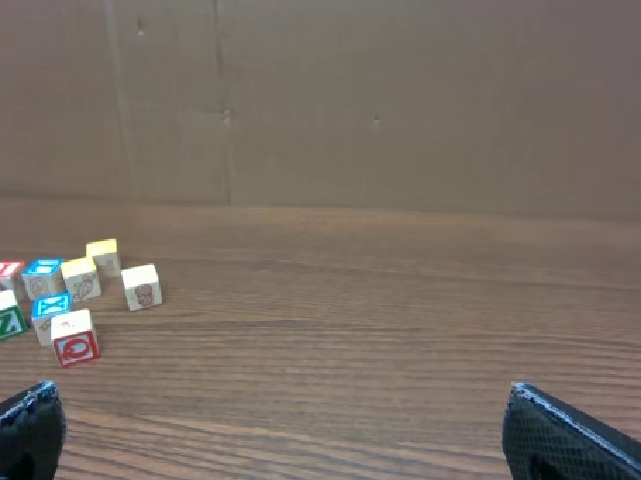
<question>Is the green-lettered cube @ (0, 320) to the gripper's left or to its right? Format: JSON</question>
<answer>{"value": "left"}</answer>
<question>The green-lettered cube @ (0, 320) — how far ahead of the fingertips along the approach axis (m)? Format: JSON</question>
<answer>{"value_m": 0.251}</answer>
